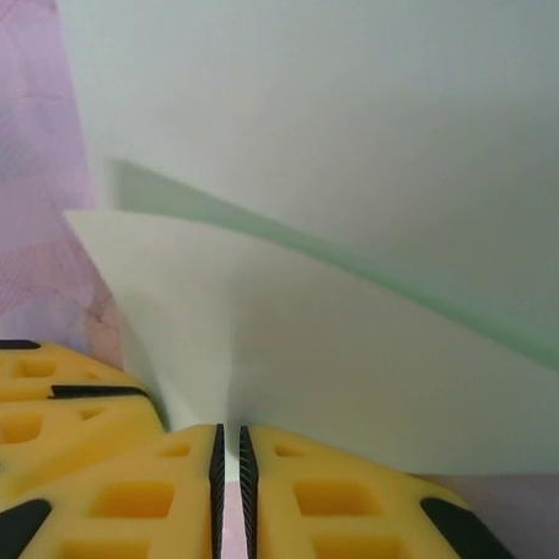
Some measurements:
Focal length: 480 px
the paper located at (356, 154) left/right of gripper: right
